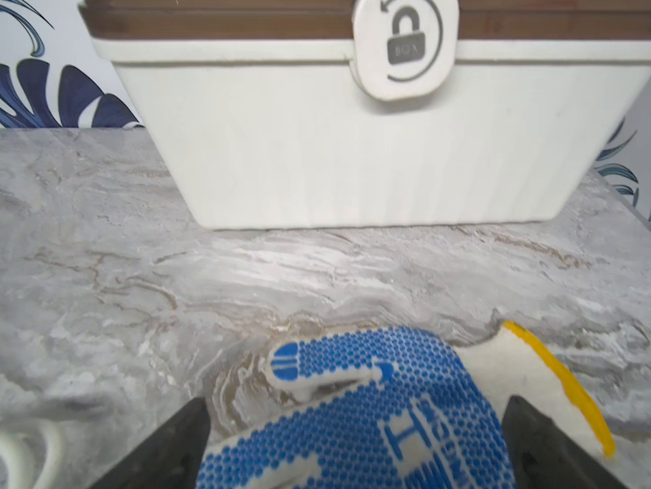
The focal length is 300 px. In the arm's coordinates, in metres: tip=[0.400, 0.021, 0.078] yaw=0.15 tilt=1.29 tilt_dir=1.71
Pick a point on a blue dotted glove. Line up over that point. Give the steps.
Blue dotted glove: at (397, 449)
Going straight down, the gripper lands at: (359, 472)
Offset right in the picture ≈ 0.018 m
Offset up in the picture ≈ 0.008 m
Picture right, in the arm's axes = (cos(yaw), sin(yaw)) = (cos(0.15), sin(0.15)) = (0.989, 0.149)
Picture up, in the arm's axes = (-sin(yaw), cos(yaw)) = (-0.149, 0.989)
Move = offset right × picture right + offset up × picture up = 0.018 × (0.989, 0.149) + 0.008 × (-0.149, 0.989) = (0.017, 0.011) m
New position = tip + move = (0.400, 0.021) + (0.017, 0.011) = (0.417, 0.032) m
Length of the move = √(0.017² + 0.011²) = 0.02025 m
Lined up already (within 0.02 m)? 0.02025 ≥ 0.02, so no
